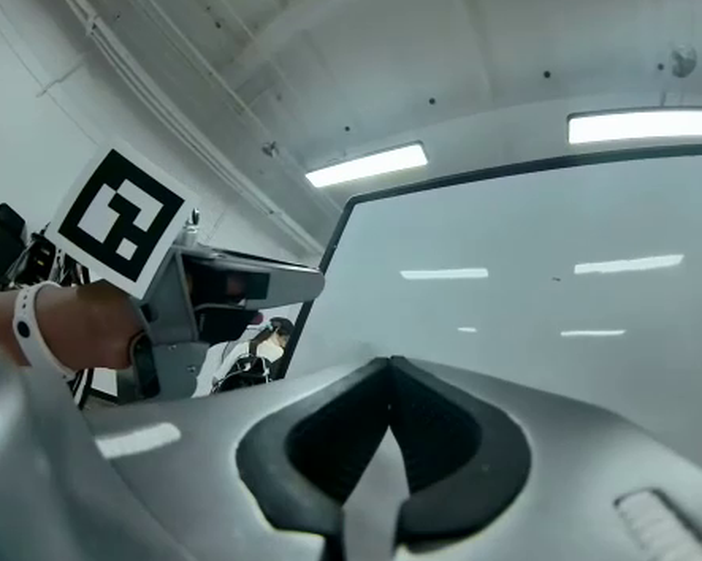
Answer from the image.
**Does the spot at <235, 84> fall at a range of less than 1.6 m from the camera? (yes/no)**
No.

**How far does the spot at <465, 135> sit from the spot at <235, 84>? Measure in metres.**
Looks like 2.67 m.

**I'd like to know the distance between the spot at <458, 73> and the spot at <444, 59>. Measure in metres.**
Roughly 0.17 m.

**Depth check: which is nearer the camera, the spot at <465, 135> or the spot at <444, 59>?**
Looks like the spot at <444, 59>.

